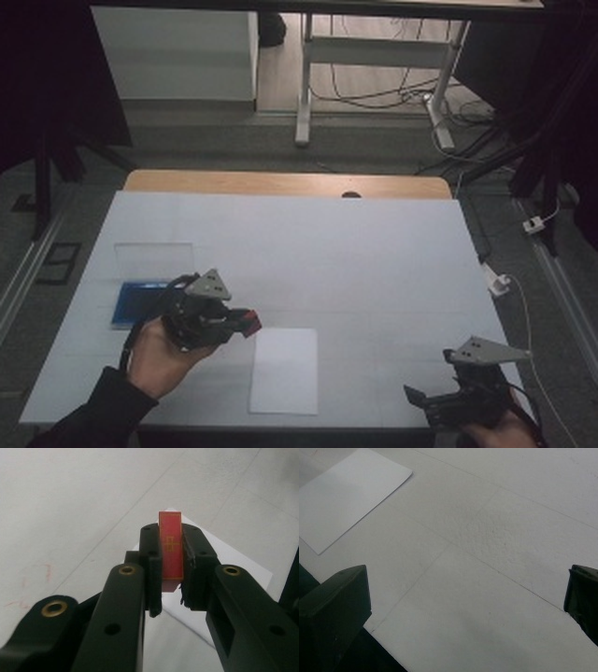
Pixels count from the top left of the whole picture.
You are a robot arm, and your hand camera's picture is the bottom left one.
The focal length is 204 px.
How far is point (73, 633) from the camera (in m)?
0.061
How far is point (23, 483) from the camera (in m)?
0.249
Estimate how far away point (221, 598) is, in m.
0.072
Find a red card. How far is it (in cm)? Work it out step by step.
Location: (171, 548)
Edge pixels: (169, 511), (173, 591)
Size in the image = √((173 − 169)² + (591 − 511)²) = 80 px
Actual size ≈ 4.3 cm
Depth = focal length × actual size ÷ size in the image = 204 × 4.3 ÷ 80 = 11.0 cm
